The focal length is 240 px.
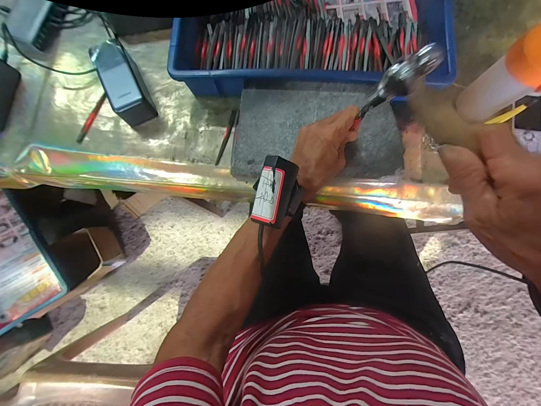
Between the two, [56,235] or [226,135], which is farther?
[56,235]

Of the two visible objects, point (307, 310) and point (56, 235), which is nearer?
point (307, 310)

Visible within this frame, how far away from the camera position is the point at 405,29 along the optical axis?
388 mm

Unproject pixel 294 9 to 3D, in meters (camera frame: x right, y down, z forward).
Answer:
(0.042, -0.335, 0.422)

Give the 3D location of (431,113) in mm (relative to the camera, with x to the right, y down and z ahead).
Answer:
(122, -68, 184)

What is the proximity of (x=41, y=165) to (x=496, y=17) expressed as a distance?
2.829 ft

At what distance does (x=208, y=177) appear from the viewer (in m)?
0.42

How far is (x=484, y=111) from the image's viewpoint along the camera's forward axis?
1.271ft

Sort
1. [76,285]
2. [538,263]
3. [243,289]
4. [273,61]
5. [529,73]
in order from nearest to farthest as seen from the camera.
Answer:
1. [538,263]
2. [243,289]
3. [529,73]
4. [273,61]
5. [76,285]

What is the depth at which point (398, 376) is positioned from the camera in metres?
0.22

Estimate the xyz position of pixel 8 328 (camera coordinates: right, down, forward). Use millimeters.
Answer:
(-740, 355, 688)

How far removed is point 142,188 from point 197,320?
297 millimetres

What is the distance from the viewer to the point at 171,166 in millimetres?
417

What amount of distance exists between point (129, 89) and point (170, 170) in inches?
5.47

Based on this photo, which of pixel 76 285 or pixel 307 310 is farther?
pixel 76 285

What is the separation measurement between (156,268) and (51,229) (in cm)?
38.8

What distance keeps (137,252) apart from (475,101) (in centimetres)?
103.4

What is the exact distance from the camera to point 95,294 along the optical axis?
0.87 m

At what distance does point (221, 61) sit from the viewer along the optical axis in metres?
0.41

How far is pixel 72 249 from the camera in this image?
733 millimetres

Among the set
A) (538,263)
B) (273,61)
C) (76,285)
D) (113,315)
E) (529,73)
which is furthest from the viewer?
(113,315)

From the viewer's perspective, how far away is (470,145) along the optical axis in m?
0.18

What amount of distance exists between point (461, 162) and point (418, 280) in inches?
11.98
